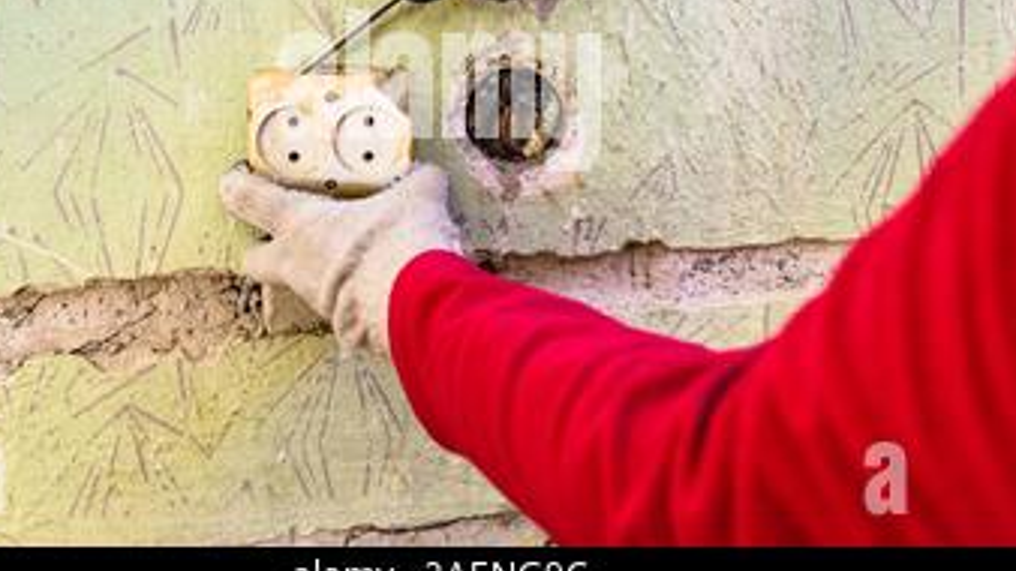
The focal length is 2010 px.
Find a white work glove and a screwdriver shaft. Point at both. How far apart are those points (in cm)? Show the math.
White work glove: at (344, 244), depth ≈ 100.9 cm
Screwdriver shaft: at (350, 34), depth ≈ 108.7 cm
Offset across the image ≈ 10.9 cm
Depth offset = 108.7 − 100.9 = 7.8 cm
Straight-line distance = √(offset across the image² + depth offset²) = √(10.9² + 7.8²) = 13.4 cm
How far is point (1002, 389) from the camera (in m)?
0.710
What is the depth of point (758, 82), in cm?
112.9
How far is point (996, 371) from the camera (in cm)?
70.9
